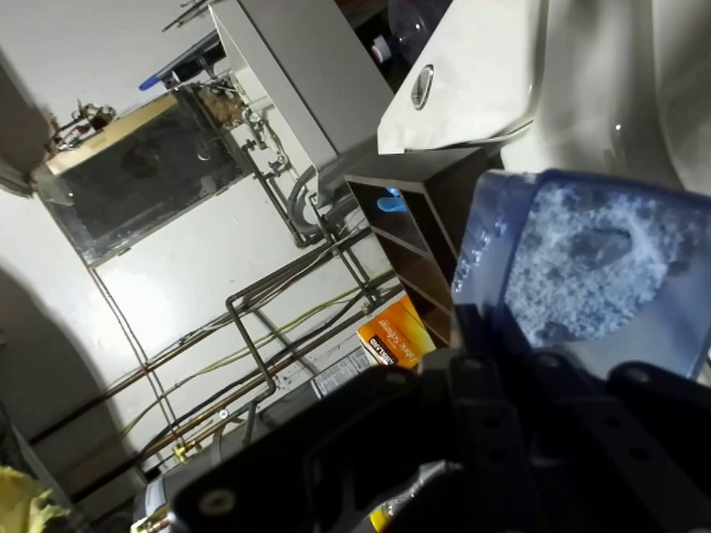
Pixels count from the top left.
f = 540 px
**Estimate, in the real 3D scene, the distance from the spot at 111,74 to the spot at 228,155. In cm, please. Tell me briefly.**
About 75 centimeters.

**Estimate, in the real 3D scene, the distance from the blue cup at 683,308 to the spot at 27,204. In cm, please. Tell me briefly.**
About 326 centimeters.

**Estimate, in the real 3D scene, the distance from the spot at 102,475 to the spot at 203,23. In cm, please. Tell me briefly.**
About 234 centimeters.

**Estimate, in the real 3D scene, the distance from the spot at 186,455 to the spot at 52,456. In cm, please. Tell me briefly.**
About 70 centimeters.

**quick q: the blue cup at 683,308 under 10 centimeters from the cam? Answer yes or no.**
no

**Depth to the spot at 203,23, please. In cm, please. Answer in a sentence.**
That's 289 centimeters.

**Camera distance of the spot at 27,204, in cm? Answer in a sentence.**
It's 287 centimeters away.

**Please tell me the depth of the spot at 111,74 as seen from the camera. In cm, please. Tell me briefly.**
Roughly 290 centimeters from the viewpoint.

